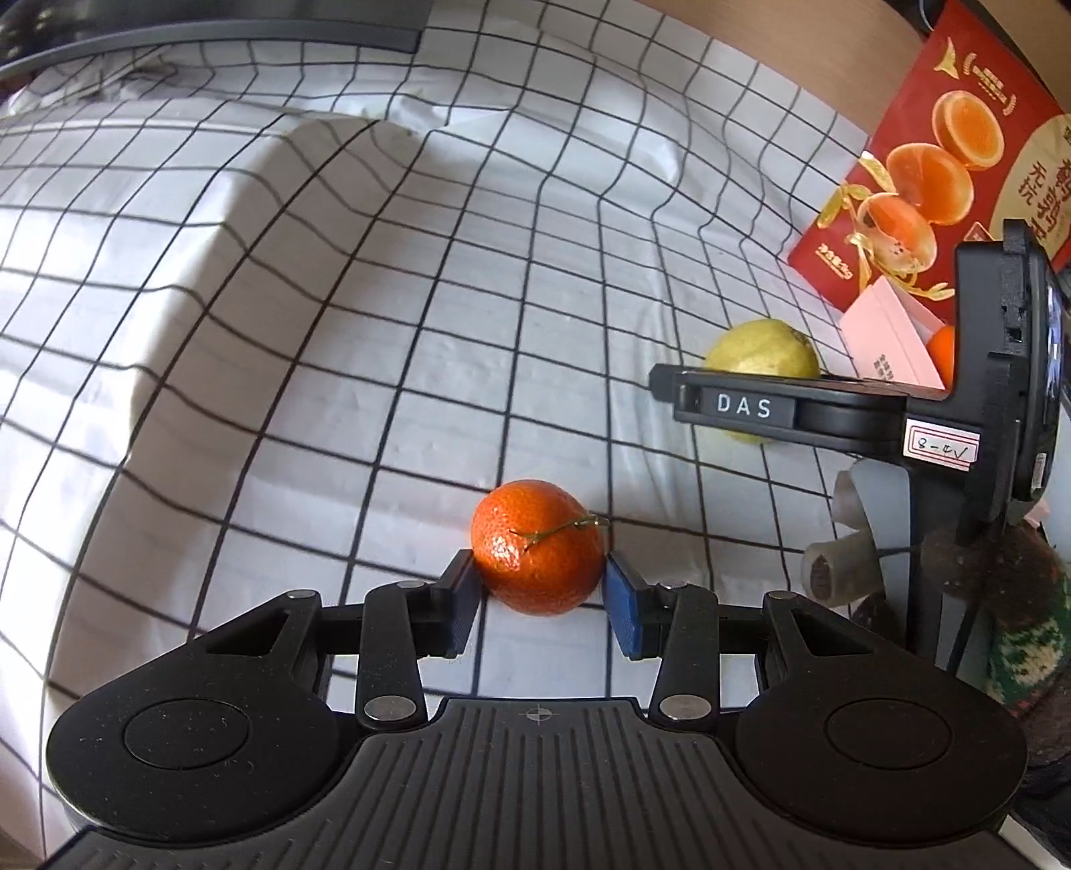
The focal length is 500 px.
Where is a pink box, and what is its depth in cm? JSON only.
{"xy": [887, 334], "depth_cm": 32.9}
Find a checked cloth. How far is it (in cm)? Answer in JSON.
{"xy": [334, 334], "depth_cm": 21.2}
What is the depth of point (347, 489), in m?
0.175
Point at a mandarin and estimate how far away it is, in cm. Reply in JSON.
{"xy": [539, 546], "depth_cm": 13.3}
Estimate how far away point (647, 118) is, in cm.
33.0
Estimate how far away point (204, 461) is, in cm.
15.5
